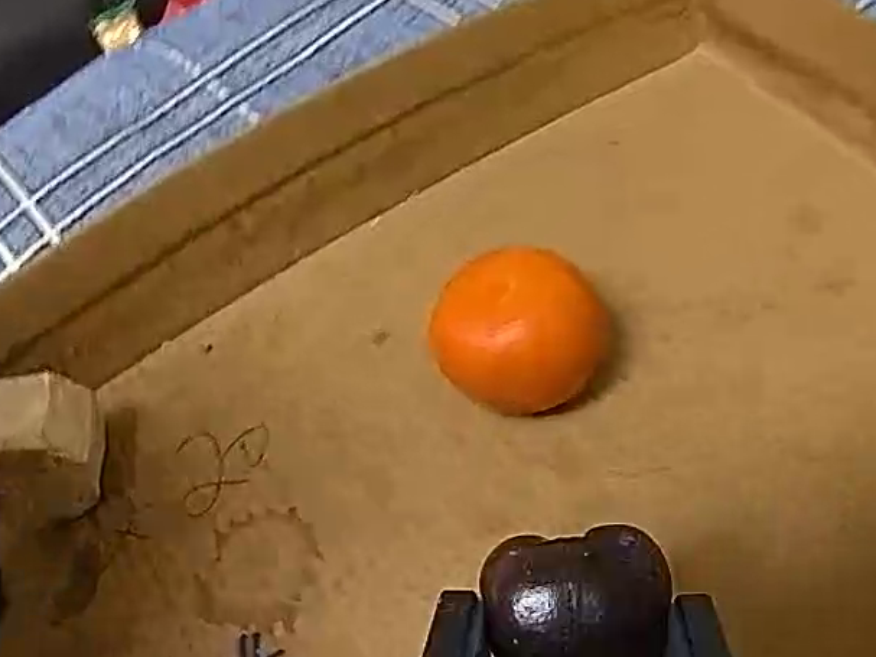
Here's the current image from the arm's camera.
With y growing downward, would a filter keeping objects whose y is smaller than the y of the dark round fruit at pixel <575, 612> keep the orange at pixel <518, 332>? Yes
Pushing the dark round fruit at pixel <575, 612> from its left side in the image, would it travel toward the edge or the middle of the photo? The edge
